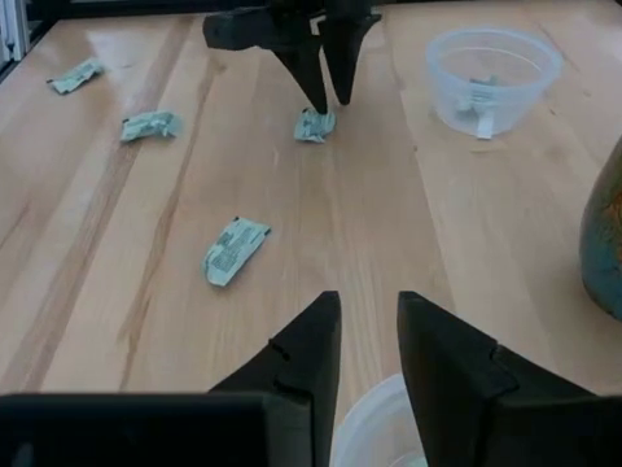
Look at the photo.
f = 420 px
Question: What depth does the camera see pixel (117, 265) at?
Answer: 28.3 cm

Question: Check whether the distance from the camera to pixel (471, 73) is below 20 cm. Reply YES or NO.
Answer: NO

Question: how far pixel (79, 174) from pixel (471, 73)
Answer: 35.8 cm

